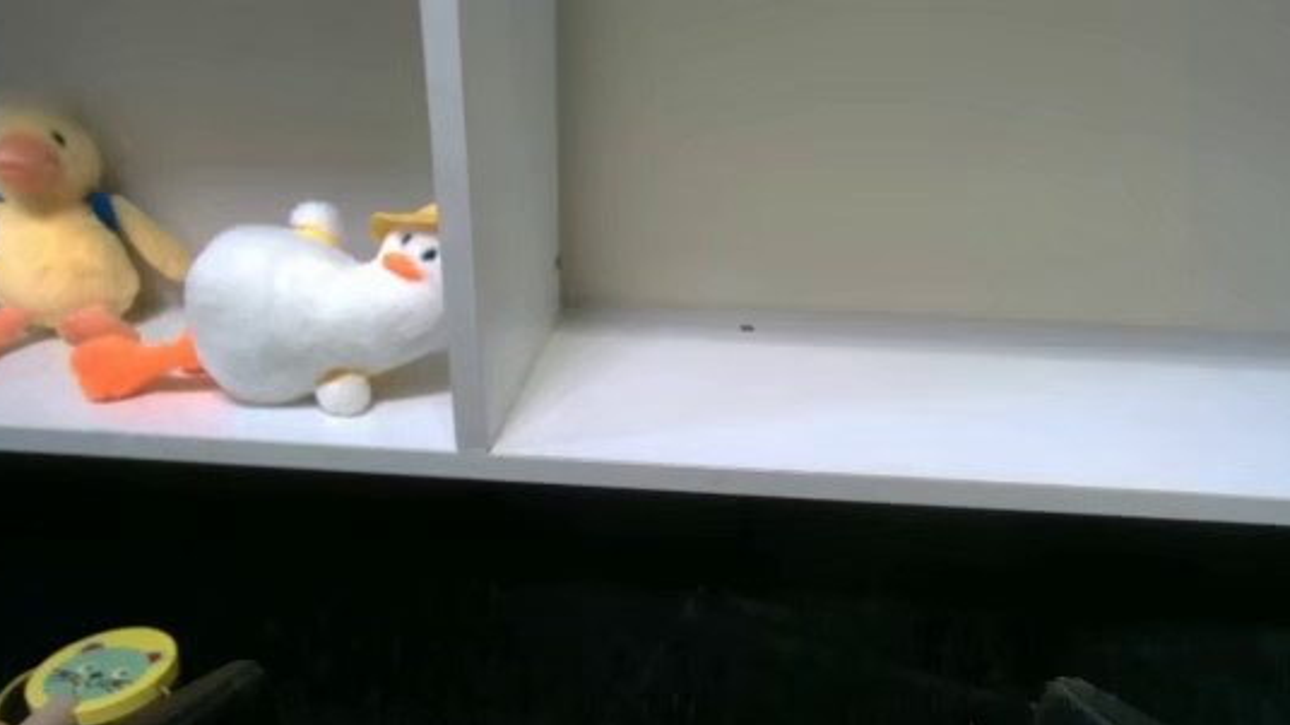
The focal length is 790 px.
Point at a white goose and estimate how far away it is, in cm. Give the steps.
Position in the image: (311, 316)
Endpoints: (257, 401), (261, 228)
Size in pixels = √((261 − 257)² + (401 − 228)²) = 173 px
Actual size ≈ 7.1 cm
Depth = focal length × actual size ÷ size in pixels = 790 × 7.1 ÷ 173 = 32.4 cm
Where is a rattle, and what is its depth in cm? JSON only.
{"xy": [95, 675], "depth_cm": 29.8}
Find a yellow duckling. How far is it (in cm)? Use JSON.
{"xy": [34, 203], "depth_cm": 37.8}
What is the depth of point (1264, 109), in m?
0.392
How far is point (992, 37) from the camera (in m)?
0.387
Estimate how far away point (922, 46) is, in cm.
39.1
